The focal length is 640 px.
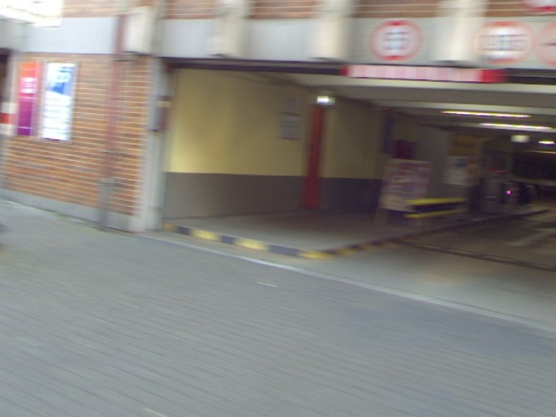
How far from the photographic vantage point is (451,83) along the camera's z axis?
5835 millimetres

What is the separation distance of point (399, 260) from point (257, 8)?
3441 mm

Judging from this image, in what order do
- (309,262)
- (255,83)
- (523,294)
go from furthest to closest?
1. (255,83)
2. (309,262)
3. (523,294)

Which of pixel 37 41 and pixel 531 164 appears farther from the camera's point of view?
pixel 531 164

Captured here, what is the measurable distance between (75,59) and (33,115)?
3.62ft

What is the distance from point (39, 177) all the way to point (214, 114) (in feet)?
8.61

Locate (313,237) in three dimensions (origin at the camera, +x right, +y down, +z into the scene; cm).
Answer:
(48, 37, 867)

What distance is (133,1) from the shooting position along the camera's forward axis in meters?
7.90

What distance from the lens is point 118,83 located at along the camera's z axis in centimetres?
784

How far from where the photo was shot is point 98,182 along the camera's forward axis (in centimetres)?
830

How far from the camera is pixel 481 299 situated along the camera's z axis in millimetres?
6328

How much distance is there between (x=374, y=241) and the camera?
29.5 feet

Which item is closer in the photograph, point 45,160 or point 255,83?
point 45,160

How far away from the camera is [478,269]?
8084 millimetres

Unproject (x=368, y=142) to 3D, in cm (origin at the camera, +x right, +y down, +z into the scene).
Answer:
(203, -142, 1421)

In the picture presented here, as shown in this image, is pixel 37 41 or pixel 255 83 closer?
pixel 37 41

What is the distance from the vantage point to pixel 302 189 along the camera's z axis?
1191cm

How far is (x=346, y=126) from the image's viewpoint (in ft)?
43.2

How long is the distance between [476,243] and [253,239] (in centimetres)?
462

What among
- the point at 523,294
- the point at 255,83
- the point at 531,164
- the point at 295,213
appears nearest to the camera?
the point at 523,294

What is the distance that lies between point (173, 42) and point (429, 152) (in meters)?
10.5

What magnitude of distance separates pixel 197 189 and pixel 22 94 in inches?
111

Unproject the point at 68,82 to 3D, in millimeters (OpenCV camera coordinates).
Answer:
(-2841, -1646, 8564)
